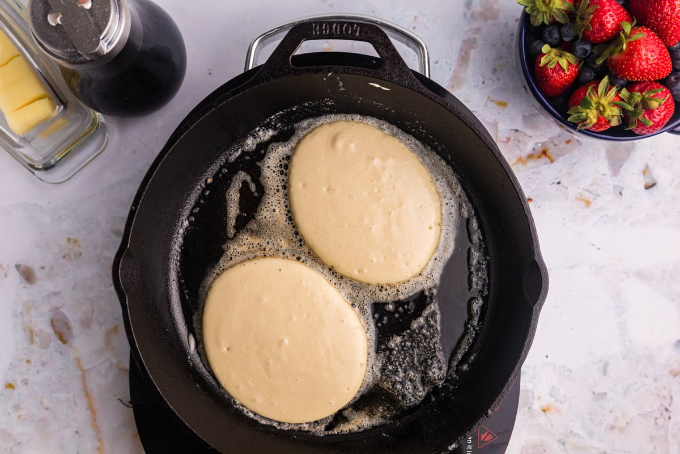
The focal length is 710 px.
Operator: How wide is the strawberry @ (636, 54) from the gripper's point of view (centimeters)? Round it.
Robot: 3 centimeters
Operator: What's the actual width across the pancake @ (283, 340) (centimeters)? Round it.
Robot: 13 centimeters
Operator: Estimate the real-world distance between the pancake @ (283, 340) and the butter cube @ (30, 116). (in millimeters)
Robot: 226 millimeters
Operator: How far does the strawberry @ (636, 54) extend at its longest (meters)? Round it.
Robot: 0.05 meters
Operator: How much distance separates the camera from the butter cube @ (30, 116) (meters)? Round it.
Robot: 0.46 meters
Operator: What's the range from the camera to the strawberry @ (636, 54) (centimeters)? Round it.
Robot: 45 centimeters
